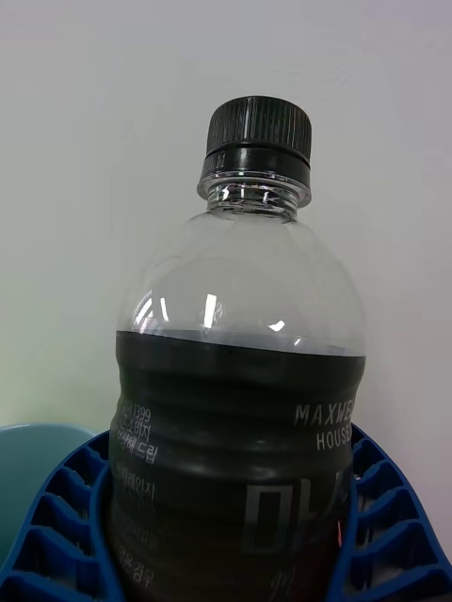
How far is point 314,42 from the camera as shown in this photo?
240mm

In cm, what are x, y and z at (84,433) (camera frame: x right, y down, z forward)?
(-9.9, 9.3, 26.5)

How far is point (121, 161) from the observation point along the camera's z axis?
0.994ft

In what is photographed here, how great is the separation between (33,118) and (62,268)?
0.133 meters

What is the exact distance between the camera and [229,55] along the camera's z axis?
25.3 cm

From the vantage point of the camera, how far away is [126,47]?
0.274 meters

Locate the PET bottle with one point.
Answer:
(237,395)

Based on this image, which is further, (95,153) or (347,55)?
(95,153)

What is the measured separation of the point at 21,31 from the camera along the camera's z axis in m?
0.298

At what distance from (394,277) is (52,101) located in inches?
12.20

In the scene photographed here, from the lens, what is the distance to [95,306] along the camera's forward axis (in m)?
0.361

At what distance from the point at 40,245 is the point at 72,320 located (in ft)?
0.260

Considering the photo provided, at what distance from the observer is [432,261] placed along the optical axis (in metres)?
0.263

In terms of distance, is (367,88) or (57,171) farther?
(57,171)

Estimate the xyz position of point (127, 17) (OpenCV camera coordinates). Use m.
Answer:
(-0.069, -0.210, 0.268)

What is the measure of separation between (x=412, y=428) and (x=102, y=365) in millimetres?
292

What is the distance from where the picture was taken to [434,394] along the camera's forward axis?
0.287m
